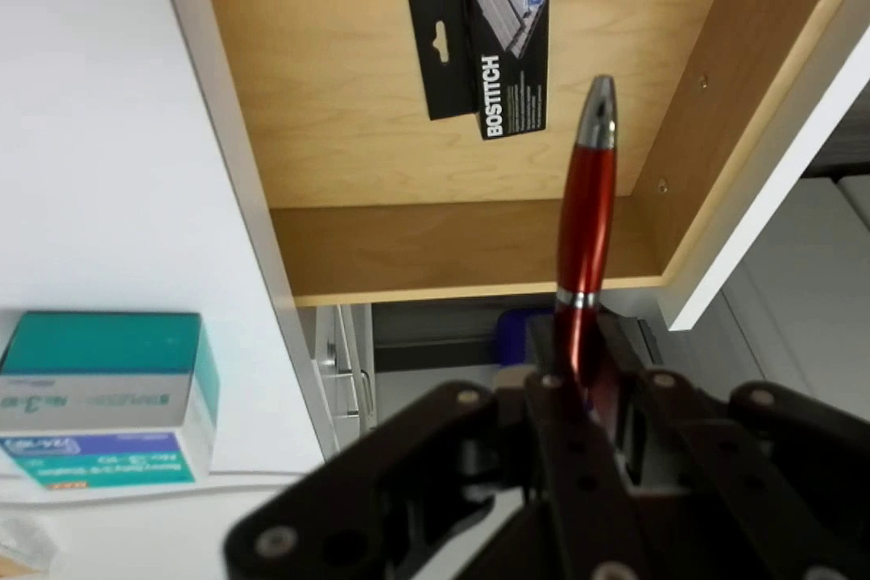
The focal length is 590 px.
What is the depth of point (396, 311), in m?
1.71
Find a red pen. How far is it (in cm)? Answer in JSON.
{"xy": [586, 216], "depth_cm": 14.0}
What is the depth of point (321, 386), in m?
0.41
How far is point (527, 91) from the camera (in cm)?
36.4
